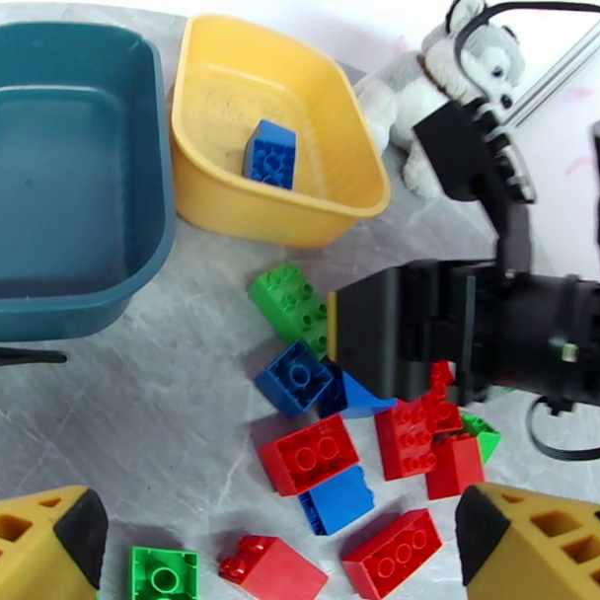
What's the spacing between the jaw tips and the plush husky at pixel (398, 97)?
Approximately 40 centimeters.
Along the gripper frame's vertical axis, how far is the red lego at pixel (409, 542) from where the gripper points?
Moving 14 centimeters down aligns it.
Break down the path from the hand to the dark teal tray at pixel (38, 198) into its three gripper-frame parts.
It's 16 centimeters to the left, 4 centimeters up and 17 centimeters forward.
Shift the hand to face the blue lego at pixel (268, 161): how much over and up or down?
The move is 1 centimeter to the left and 5 centimeters up.
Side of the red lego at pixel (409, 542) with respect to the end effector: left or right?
I'd say right.
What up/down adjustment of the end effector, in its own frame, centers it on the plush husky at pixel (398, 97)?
In the end effector's frame, the vertical correction needed to align with the plush husky at pixel (398, 97) is 11 centimeters up.
